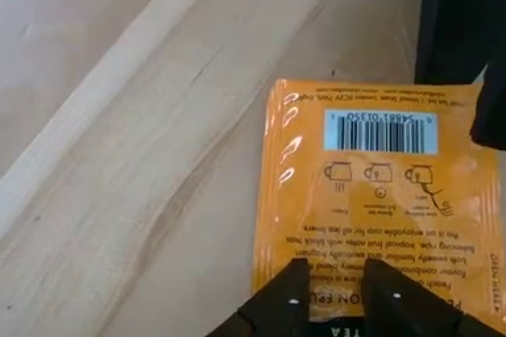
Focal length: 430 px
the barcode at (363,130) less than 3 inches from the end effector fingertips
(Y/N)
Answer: Y
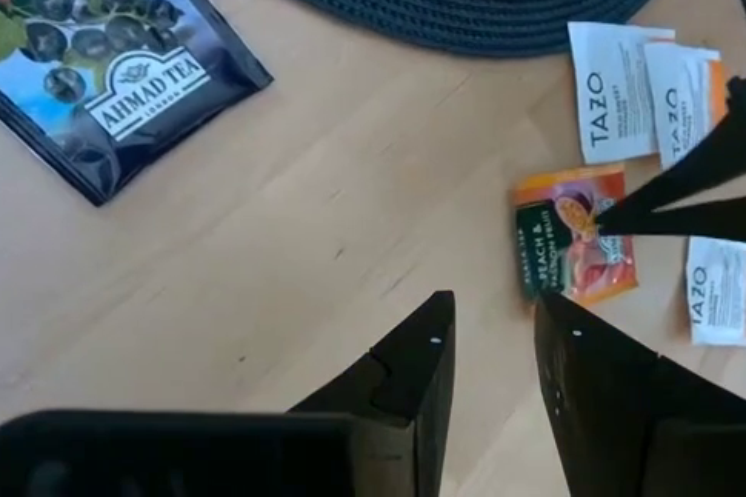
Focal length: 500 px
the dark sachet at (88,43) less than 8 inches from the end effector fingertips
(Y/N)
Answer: Y
